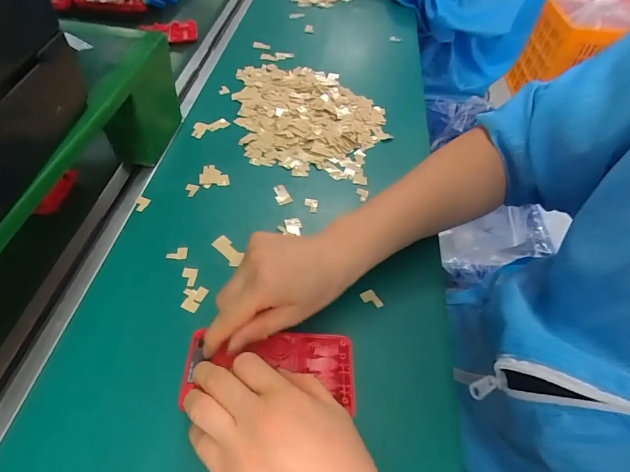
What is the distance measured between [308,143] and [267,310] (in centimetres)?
24.4

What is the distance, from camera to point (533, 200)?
37.2 centimetres

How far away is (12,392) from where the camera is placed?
0.256 meters

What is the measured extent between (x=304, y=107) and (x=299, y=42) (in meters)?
0.258

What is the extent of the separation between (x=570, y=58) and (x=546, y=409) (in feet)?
6.118

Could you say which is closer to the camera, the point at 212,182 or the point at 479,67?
the point at 212,182

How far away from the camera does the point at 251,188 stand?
412 millimetres

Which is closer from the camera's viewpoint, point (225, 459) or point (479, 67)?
point (225, 459)

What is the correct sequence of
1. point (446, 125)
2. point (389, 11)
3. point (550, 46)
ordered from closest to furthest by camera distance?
point (389, 11) < point (446, 125) < point (550, 46)

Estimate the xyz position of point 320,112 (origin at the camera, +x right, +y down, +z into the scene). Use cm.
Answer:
(0.4, -15.7, 49.6)

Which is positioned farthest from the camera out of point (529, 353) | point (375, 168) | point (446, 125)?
point (446, 125)

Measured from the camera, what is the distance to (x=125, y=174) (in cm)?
41.8

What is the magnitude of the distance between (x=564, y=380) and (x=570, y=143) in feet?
0.581

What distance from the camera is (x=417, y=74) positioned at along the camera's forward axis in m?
0.850

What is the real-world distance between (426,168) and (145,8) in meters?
0.588

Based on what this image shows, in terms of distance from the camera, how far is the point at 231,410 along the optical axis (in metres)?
0.223

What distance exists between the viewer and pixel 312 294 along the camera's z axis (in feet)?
0.940

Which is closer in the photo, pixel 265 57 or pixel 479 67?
pixel 265 57

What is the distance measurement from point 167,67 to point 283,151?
155mm

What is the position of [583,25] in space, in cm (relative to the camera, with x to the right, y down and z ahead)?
(98.8, -78.2, 153.4)

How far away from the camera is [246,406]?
0.737ft

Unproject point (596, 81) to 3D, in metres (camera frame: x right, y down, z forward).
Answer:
(0.197, -0.110, 0.292)

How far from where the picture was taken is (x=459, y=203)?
350 millimetres
